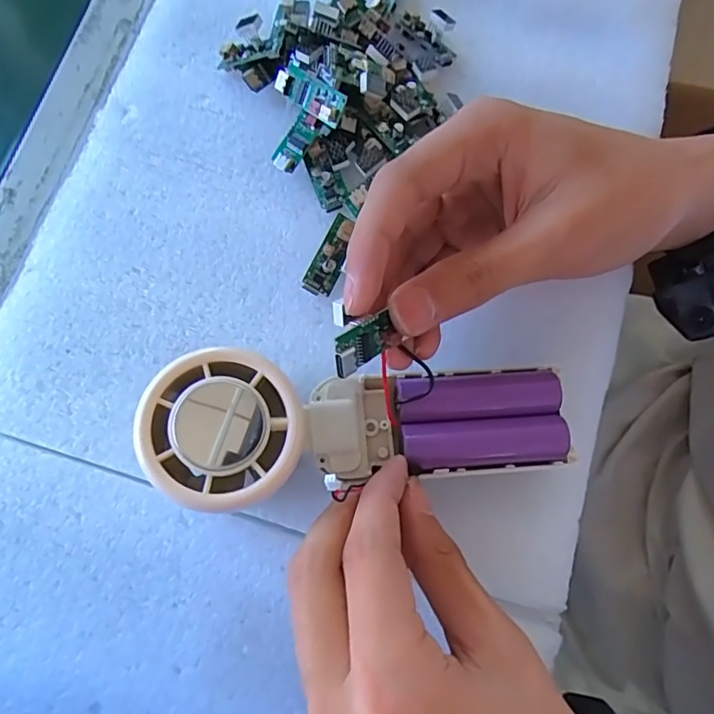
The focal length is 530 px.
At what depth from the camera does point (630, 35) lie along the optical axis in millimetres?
286

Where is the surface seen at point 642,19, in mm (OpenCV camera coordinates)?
(155, -183, 288)

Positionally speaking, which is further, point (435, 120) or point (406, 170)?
point (435, 120)

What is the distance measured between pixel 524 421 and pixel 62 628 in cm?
20.3

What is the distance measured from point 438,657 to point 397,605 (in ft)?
0.053

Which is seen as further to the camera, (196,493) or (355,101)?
(355,101)

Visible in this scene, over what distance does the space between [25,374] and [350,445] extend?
0.498 feet

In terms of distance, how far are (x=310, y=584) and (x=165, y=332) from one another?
0.137 metres

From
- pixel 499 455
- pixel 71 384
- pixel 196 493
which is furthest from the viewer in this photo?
pixel 71 384

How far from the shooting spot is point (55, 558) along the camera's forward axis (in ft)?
0.720

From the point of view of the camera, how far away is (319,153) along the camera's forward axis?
25.3 cm

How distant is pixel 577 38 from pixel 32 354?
12.54 inches

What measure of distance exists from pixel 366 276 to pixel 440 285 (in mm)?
28

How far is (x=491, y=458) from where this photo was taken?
20.8 cm

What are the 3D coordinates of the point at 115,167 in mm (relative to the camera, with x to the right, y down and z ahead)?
(-121, -95, 264)

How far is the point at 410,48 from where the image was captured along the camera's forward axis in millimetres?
274

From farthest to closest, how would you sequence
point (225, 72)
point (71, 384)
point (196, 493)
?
point (225, 72) > point (71, 384) > point (196, 493)

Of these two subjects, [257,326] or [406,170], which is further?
[257,326]

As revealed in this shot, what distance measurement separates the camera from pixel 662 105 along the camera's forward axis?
0.269 m

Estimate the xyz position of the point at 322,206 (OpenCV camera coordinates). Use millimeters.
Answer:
(-16, -71, 251)

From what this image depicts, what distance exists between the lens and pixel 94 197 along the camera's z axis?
26.0 centimetres

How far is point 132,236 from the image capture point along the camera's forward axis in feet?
0.836

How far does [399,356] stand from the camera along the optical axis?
193 mm
